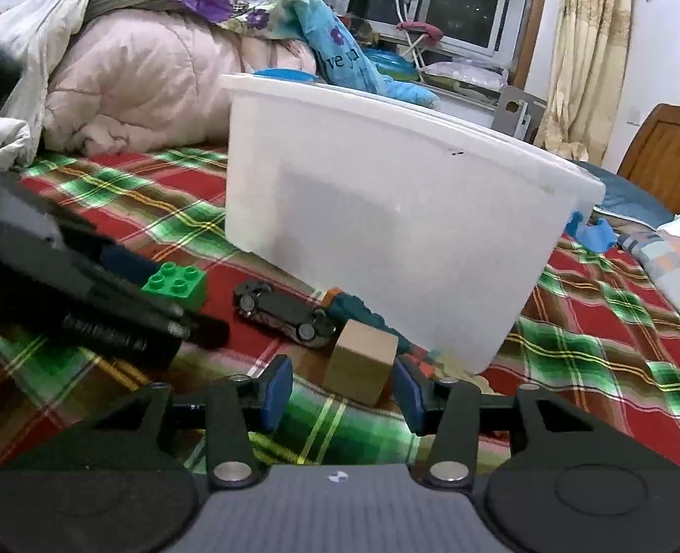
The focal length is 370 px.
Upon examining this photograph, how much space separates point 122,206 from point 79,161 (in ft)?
0.644

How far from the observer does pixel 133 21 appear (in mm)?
392

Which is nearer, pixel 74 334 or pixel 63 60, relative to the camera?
pixel 74 334

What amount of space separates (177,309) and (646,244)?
0.780m

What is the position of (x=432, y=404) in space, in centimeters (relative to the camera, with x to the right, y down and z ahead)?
(2.6, 3.6, 9.8)

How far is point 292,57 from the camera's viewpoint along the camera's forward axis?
529 mm

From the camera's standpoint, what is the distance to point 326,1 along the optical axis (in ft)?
6.889

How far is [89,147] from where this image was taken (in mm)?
431

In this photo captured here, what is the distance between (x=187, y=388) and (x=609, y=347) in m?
0.339

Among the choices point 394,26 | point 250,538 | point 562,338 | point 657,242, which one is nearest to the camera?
point 250,538

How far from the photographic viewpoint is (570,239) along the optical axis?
553 millimetres

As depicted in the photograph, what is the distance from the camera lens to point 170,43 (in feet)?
1.391

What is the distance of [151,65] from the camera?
418 mm

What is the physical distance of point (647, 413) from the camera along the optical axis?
19.9 centimetres

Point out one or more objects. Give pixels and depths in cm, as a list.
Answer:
- blue quilt [343,60]: 58.3 cm

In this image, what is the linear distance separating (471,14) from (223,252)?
2694 millimetres

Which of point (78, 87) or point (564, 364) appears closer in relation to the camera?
point (564, 364)

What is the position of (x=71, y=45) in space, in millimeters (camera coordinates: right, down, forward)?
(-412, -353, 369)
